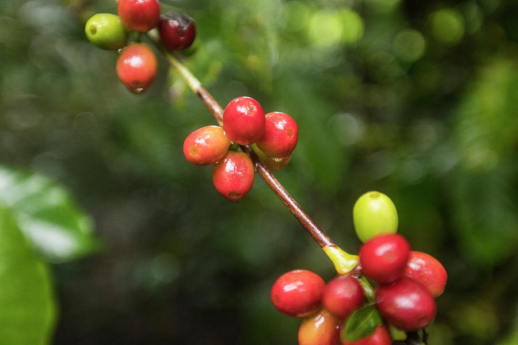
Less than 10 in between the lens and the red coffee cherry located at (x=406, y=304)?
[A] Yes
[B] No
A
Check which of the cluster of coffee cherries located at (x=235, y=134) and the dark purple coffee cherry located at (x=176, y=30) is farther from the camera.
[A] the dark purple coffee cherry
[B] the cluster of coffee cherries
A
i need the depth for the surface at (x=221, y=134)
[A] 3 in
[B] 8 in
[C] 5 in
C
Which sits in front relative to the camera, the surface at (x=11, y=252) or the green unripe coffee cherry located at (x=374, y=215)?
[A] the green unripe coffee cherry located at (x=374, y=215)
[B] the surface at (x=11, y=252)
A
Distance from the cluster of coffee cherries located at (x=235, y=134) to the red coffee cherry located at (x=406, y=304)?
2 in.
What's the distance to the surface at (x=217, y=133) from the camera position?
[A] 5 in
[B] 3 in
A
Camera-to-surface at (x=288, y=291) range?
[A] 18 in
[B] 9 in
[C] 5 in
C
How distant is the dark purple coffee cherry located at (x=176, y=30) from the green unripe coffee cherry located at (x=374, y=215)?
3 in.
